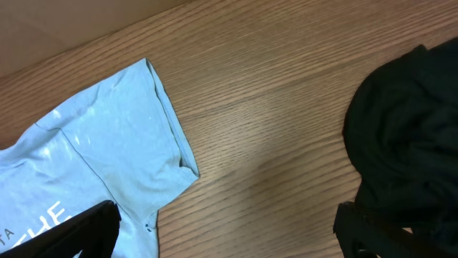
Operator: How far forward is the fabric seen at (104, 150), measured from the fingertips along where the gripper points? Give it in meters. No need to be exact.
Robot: 0.21
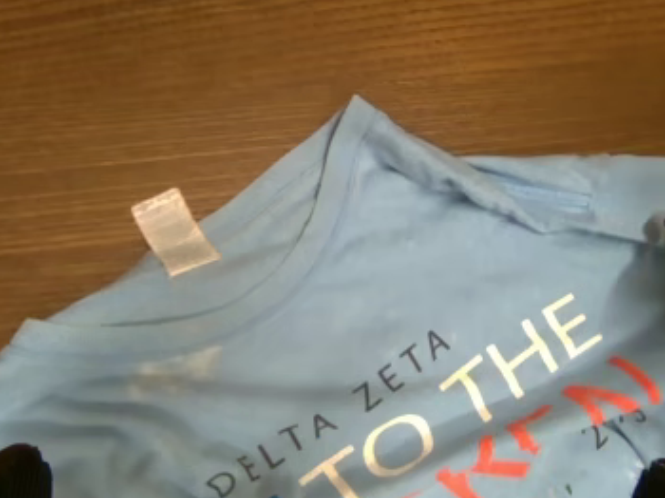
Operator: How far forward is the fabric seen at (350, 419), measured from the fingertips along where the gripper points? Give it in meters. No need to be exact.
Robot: 0.18
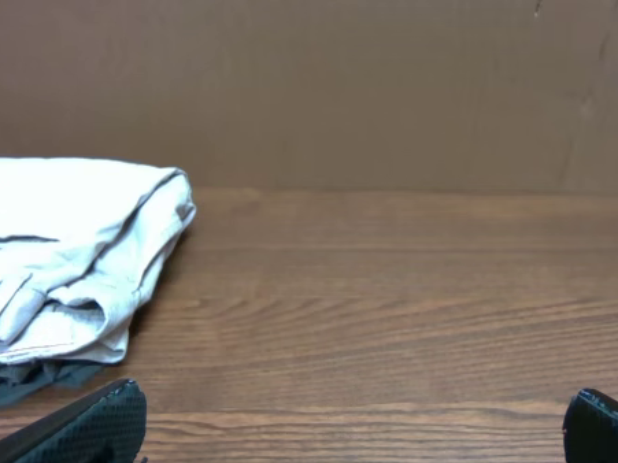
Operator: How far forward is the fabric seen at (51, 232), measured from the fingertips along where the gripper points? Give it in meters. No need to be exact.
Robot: 0.25
